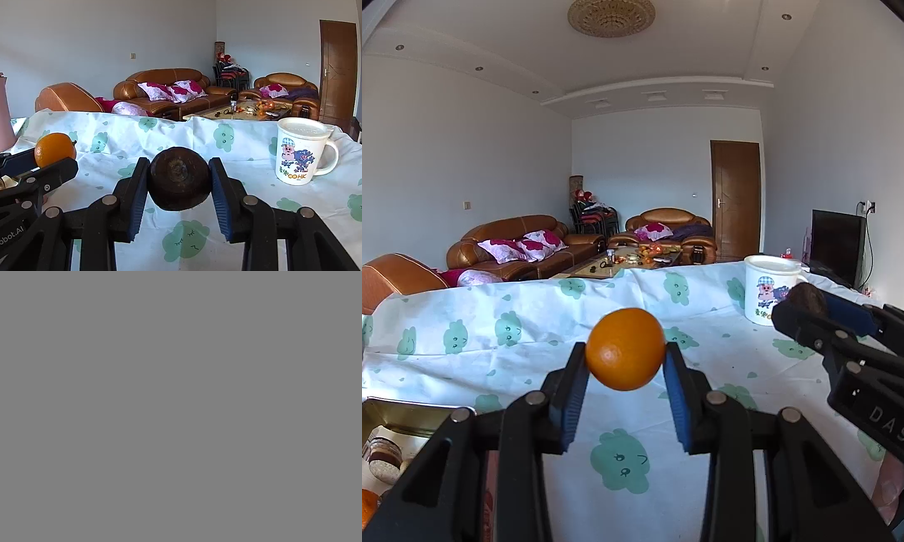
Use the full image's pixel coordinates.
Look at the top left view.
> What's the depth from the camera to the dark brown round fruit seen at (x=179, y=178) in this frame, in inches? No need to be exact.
4 inches.
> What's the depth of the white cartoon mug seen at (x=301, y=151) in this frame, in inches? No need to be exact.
10 inches.
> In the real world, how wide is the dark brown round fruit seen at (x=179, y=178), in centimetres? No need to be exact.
4 centimetres.
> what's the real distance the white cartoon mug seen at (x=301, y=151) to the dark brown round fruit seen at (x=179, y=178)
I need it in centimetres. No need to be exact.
24 centimetres.
